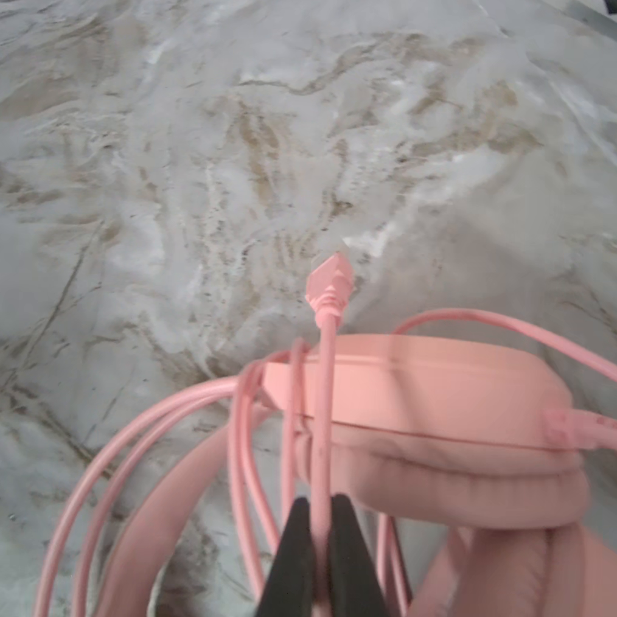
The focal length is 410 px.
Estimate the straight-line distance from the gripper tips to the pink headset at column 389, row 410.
About 3.0cm
